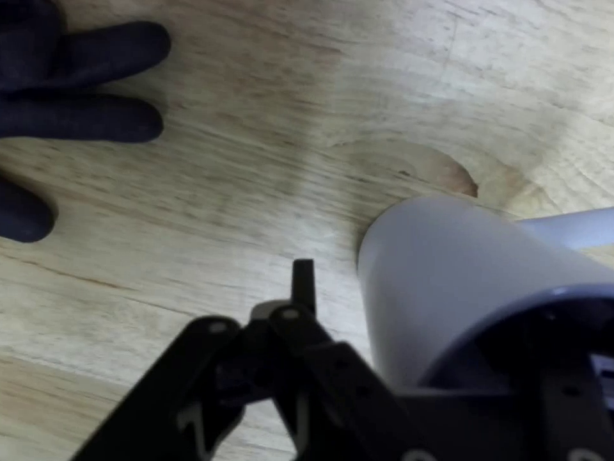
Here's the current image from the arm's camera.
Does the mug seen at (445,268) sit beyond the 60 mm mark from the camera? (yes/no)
yes

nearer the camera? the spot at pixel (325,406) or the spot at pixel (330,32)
the spot at pixel (325,406)

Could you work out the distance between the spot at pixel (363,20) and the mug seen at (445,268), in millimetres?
121 mm

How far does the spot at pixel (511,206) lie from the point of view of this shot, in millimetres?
228 mm

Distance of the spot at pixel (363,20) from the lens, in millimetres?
203 mm

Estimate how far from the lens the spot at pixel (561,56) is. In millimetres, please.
209 mm

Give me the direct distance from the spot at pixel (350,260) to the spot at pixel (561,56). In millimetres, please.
133 mm

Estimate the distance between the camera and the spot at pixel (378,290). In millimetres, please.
172 mm

